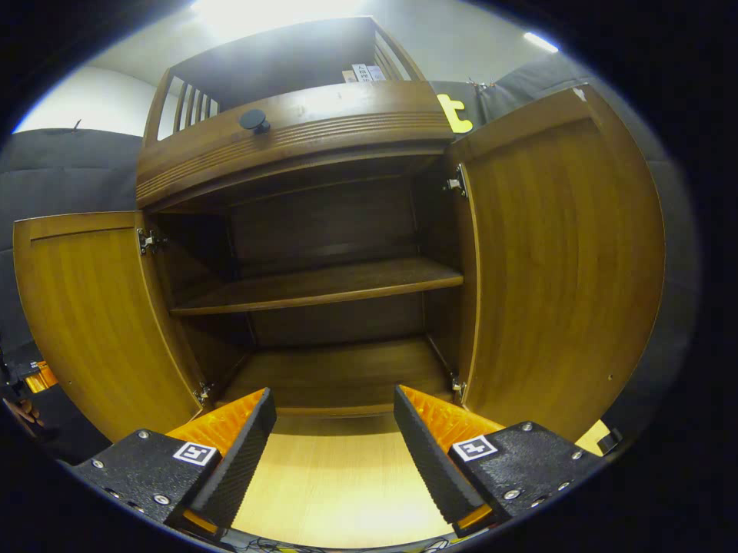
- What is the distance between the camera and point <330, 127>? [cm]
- about 28.4 cm
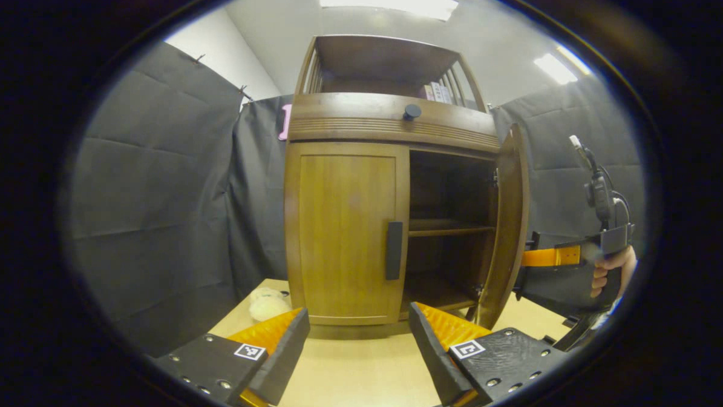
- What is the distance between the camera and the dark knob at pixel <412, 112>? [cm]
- about 41.3 cm
